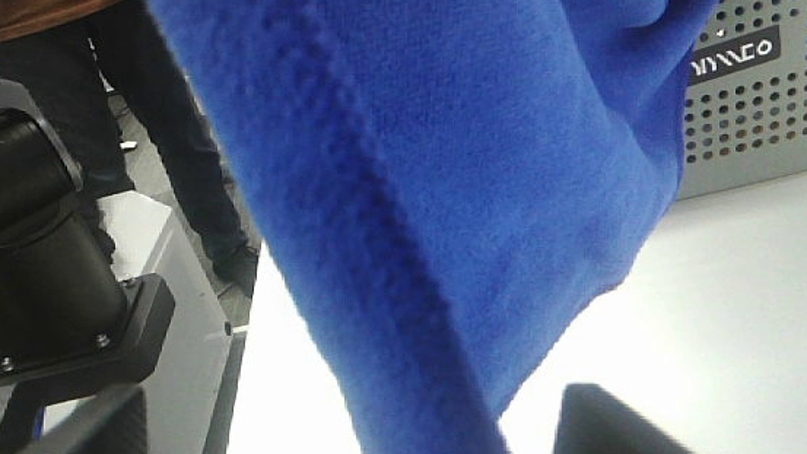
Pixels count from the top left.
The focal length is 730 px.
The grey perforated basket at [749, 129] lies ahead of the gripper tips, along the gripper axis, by 13in.
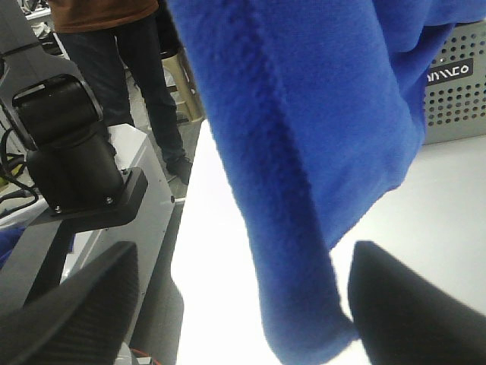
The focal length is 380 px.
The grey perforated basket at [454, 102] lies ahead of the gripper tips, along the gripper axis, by 13in.
